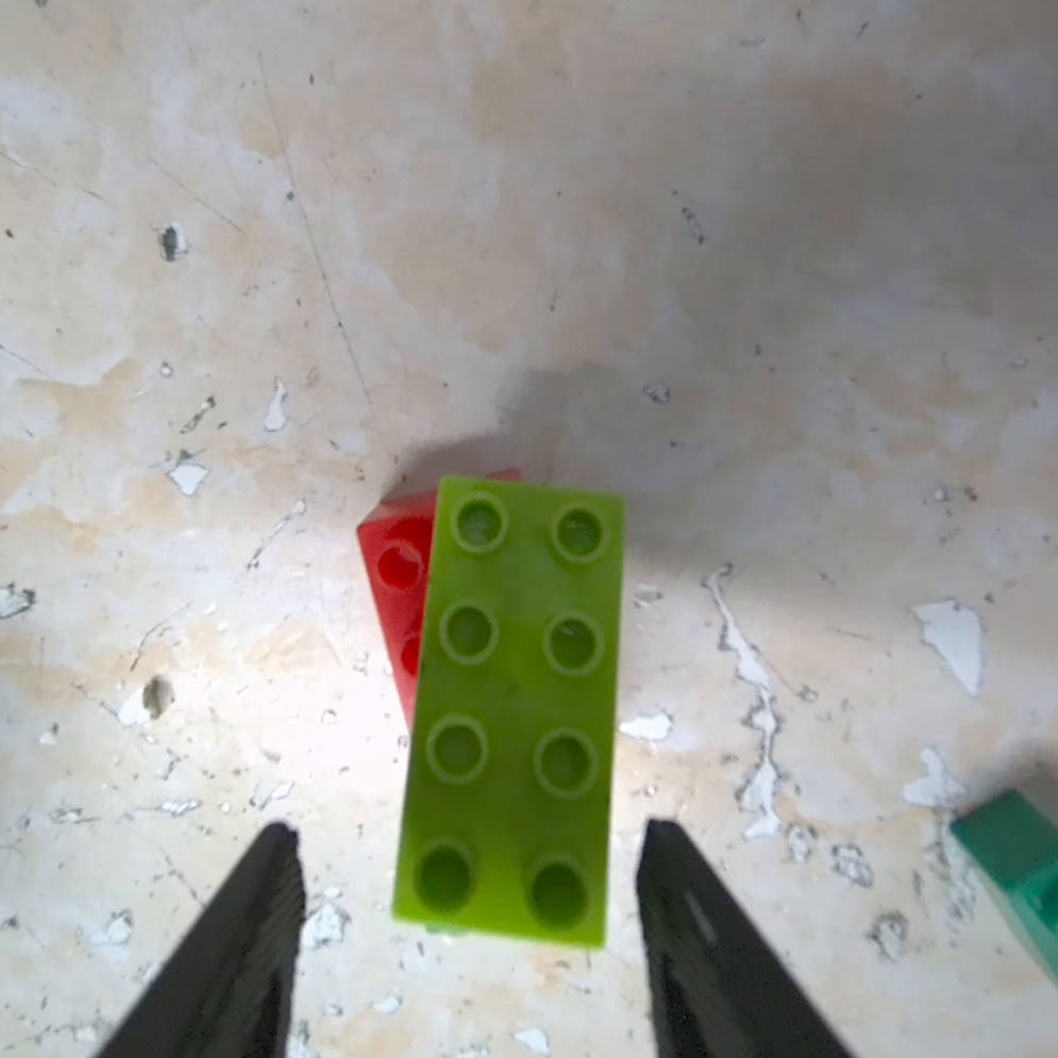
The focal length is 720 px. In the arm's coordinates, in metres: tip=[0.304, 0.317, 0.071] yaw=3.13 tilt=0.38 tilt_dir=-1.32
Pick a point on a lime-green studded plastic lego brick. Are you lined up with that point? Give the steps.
Lime-green studded plastic lego brick: pixel (513, 739)
Where the gripper would land: (457, 830)
Offset right in the image ~ 0.007 m
Offset up in the image ~ 0.011 m
Image right, in the arm's axes = (cos(yaw), sin(yaw)) = (cos(3.13), sin(3.13)) = (-1.000, 0.012)
Image up, in the arm's axes = (-sin(yaw), cos(yaw)) = (-0.012, -1.000)
Move = offset right * image right + offset up * image up = 0.007 * (-1.000, 0.012) + 0.011 * (-0.012, -1.000) = (-0.007, -0.011) m
New position = tip + move = (0.304, 0.317) + (-0.007, -0.011) = (0.297, 0.306) m
Distance to move = sqrt((-0.007)**2 + (-0.011)**2) = 0.013 m
Lined up (within 0.02 m)? 0.013 < 0.02, so yes
